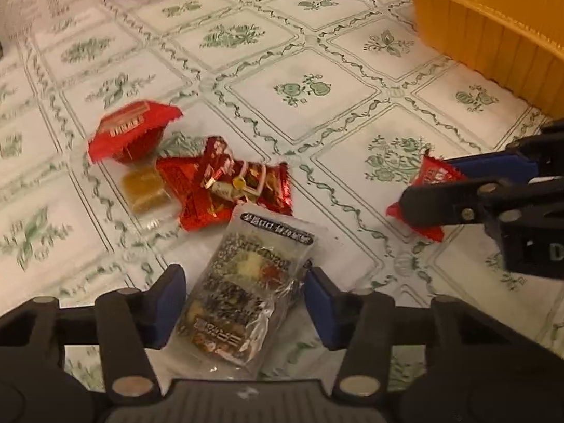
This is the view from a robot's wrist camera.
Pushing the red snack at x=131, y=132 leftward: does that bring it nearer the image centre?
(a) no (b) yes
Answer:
a
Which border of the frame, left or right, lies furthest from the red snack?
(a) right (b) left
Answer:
a
